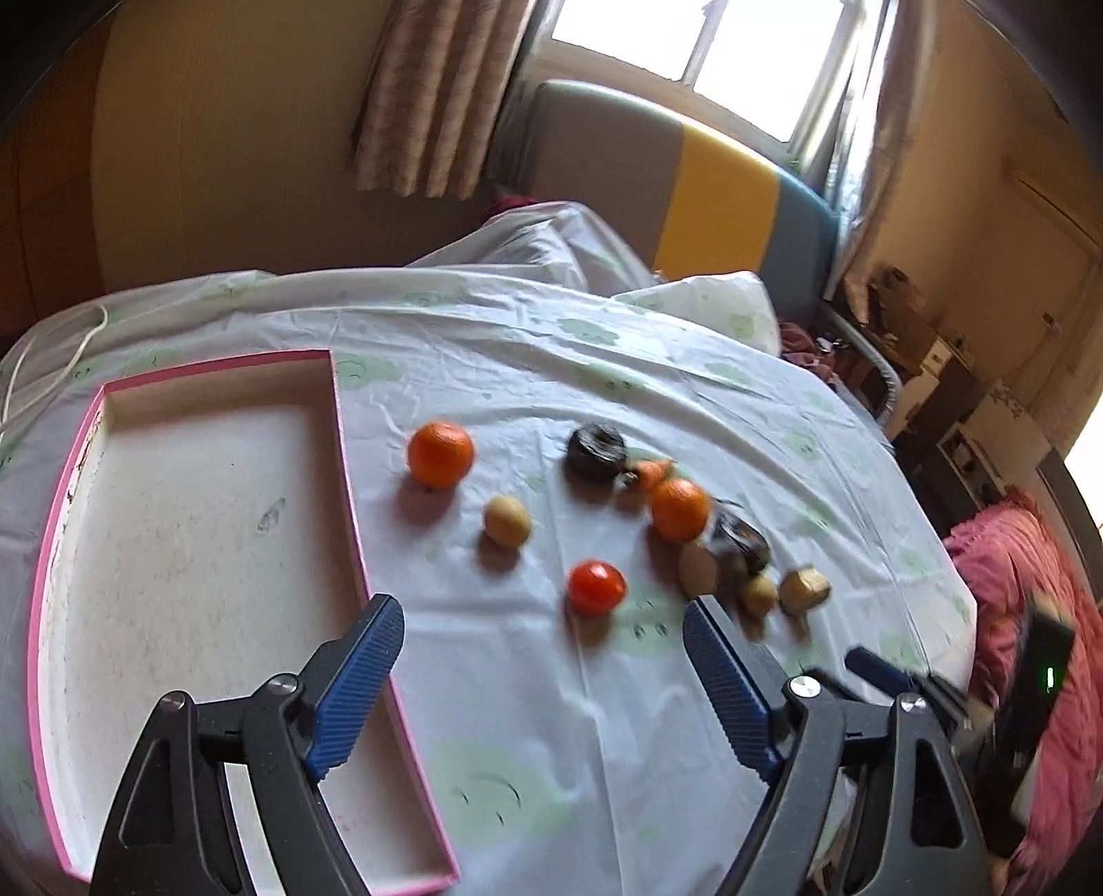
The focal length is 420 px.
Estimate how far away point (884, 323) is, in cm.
132.4
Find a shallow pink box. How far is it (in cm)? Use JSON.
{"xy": [207, 551], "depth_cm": 16.7}
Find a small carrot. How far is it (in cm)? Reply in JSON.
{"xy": [651, 471], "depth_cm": 28.0}
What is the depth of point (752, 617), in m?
0.241
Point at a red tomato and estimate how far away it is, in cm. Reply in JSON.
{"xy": [596, 586], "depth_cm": 20.7}
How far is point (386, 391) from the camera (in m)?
0.287
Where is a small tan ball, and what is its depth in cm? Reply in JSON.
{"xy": [506, 523], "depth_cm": 22.1}
